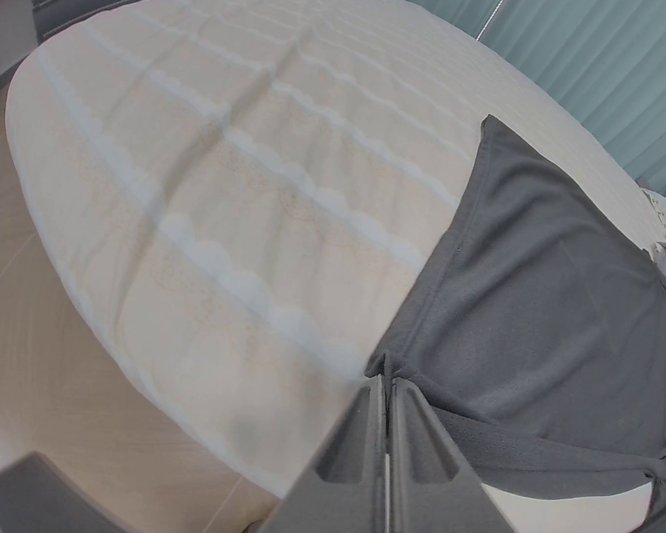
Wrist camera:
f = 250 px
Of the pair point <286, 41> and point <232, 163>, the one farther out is point <286, 41>.
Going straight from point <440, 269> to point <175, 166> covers 18.3 centimeters.
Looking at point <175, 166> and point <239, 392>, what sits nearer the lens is point <239, 392>.
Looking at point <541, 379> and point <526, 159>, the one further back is point <526, 159>.
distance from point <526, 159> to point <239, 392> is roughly 35.4 centimeters
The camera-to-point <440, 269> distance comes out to 15.2 centimeters.
